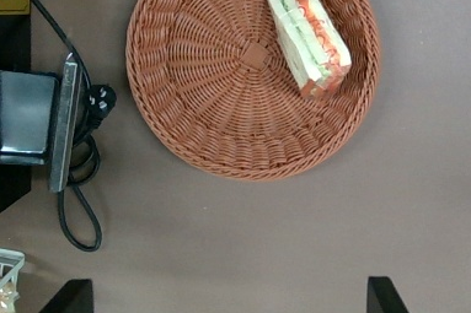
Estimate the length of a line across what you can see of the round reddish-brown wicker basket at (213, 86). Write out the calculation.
Actual size ≈ 28.7 cm
Opposite edges: (127, 54), (379, 54)
Size in the image = 379 − 127 = 252 px
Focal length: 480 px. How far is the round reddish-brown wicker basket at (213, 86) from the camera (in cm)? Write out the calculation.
Distance = focal length × actual size ÷ size in the image = 480 × 28.7 ÷ 252 = 54.7 cm
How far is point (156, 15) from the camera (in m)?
0.55
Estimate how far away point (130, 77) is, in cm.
53.9
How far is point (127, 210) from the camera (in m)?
0.63
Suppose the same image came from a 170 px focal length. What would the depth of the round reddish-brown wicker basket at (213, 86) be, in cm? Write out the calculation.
Distance = focal length × actual size ÷ size in the image = 170 × 28.7 ÷ 252 = 19.4 cm
